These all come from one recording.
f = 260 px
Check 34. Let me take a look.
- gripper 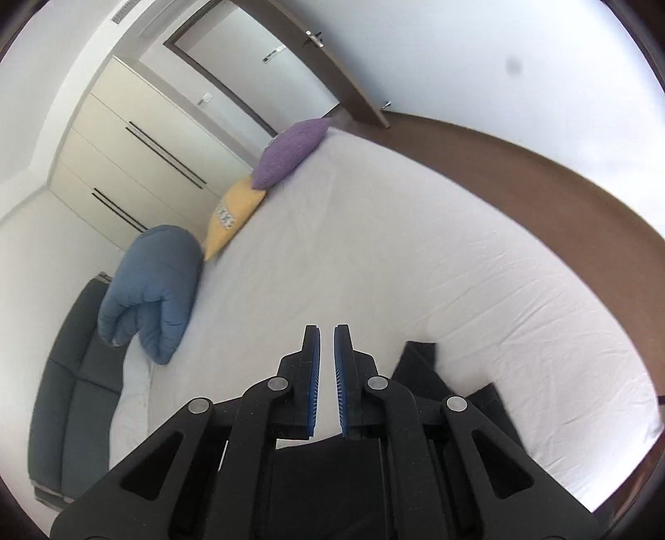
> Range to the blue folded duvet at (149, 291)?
The estimated depth of the blue folded duvet at (149, 291) from the camera is 84.5 cm.
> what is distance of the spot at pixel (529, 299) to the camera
Looking through the camera, the spot at pixel (529, 299) is about 23.1 cm away.
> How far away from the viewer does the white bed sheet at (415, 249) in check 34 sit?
From where the picture was taken, the white bed sheet at (415, 249) in check 34 is about 39.5 cm away.
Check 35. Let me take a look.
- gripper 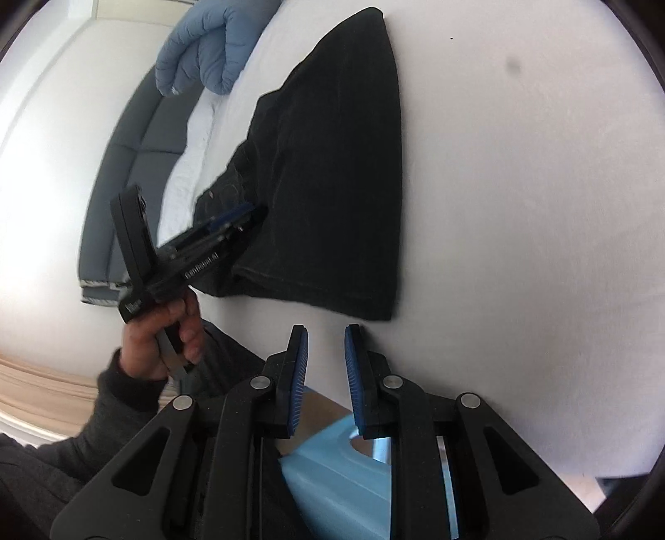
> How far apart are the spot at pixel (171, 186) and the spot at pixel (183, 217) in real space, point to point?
The estimated distance from the spot at pixel (183, 217) to the spot at pixel (171, 186) is 28.6 cm.
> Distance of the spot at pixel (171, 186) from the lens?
From the lens, the spot at pixel (171, 186) is about 114.1 cm away.
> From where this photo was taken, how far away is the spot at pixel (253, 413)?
The depth of the spot at pixel (253, 413) is 6.6 cm.
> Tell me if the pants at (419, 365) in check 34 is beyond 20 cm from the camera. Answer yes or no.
Yes.
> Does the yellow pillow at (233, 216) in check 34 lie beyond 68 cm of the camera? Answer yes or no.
Yes.
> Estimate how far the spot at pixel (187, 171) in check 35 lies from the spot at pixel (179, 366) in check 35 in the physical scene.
The vector from the spot at pixel (179, 366) in check 35 to the spot at pixel (187, 171) in check 35 has a length of 122.3 cm.
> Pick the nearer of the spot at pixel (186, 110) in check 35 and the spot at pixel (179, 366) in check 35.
Depth-wise, of the spot at pixel (186, 110) in check 35 and the spot at pixel (179, 366) in check 35, the nearer is the spot at pixel (179, 366) in check 35.
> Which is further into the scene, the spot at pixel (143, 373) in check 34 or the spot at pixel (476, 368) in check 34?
From the camera's viewpoint, the farther of the spot at pixel (143, 373) in check 34 and the spot at pixel (476, 368) in check 34 is the spot at pixel (143, 373) in check 34.
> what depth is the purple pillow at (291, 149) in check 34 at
The camera depth at the purple pillow at (291, 149) in check 34 is 95.1 cm.
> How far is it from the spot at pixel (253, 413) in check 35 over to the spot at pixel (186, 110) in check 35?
In the real scene, the spot at pixel (253, 413) in check 35 and the spot at pixel (186, 110) in check 35 are separated by 199.7 cm, point to point.
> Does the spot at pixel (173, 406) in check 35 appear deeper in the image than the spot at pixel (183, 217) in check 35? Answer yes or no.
No.
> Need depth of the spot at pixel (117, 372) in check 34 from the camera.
Relative to the camera, the spot at pixel (117, 372) in check 34 sits at a depth of 125.1 cm.
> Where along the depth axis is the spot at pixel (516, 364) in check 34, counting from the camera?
The z-distance from the camera to the spot at pixel (516, 364) in check 34 is 21.1 cm.
